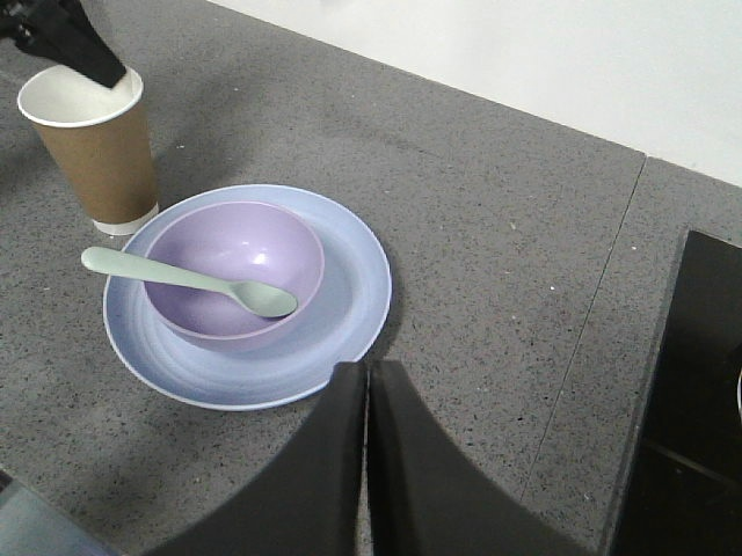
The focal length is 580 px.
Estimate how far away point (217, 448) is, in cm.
38.9
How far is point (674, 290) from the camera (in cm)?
50.2
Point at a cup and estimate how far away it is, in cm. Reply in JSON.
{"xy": [91, 124], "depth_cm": 41.8}
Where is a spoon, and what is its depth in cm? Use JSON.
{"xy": [263, 300], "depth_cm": 44.8}
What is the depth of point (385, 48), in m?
0.715
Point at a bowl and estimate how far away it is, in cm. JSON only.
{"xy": [238, 240], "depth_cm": 47.8}
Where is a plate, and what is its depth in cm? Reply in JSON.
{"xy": [343, 319], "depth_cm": 45.9}
